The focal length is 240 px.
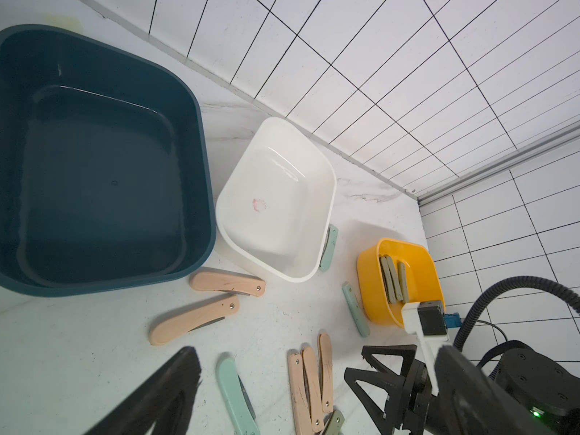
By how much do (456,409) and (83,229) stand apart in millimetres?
326

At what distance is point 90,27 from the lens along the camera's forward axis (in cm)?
34.4

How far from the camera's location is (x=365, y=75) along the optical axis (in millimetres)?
471

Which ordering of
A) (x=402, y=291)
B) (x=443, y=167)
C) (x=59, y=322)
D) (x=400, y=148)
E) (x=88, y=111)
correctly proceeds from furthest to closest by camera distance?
(x=443, y=167) → (x=400, y=148) → (x=402, y=291) → (x=88, y=111) → (x=59, y=322)

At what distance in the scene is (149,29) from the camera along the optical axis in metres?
0.409

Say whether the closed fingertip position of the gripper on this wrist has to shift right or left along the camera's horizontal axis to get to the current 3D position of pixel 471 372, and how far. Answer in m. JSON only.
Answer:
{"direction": "right", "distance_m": 0.048}

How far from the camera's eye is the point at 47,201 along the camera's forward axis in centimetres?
25.8

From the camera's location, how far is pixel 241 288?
333 mm

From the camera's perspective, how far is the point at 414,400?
25.9cm

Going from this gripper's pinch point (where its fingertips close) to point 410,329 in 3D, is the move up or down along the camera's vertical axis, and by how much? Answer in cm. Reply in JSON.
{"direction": "down", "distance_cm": 7.5}

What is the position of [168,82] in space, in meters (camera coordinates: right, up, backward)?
(-0.148, 0.155, -0.316)

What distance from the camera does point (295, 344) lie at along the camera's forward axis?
1.186ft

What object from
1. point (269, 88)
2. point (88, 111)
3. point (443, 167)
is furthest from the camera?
point (443, 167)

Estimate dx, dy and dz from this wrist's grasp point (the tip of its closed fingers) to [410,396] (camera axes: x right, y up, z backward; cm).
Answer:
(12.3, -13.1, -16.0)

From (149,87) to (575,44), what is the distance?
72.2 centimetres

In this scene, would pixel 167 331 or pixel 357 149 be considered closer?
pixel 167 331

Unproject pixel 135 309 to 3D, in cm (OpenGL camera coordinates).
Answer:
(-15.9, -9.0, -27.0)

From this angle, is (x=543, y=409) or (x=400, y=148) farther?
(x=400, y=148)

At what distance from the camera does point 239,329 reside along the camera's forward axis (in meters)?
0.323

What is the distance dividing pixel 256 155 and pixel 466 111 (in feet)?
1.639

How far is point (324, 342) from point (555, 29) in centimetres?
64.1

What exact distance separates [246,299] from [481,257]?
2.365ft

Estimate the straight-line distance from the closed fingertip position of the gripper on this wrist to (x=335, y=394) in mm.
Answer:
349

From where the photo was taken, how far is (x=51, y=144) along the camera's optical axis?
0.904 ft

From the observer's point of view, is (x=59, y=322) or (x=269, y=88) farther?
(x=269, y=88)

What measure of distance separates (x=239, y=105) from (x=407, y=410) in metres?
0.489

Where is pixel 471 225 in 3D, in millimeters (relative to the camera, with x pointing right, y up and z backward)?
(579, -23, -730)
